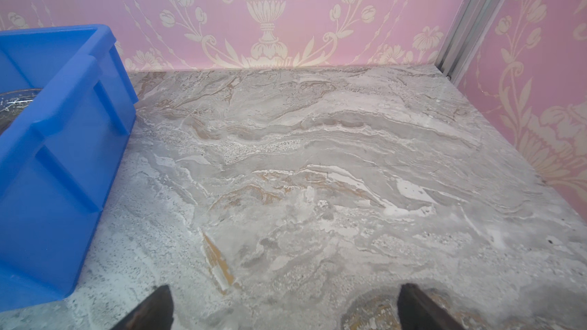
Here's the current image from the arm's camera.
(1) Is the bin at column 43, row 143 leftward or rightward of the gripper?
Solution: left
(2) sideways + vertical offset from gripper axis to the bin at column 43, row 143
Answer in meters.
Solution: left 0.147, up 0.035
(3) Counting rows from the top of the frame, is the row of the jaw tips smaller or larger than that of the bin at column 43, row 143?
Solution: larger
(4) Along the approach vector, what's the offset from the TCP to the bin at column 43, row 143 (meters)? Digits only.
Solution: 0.073
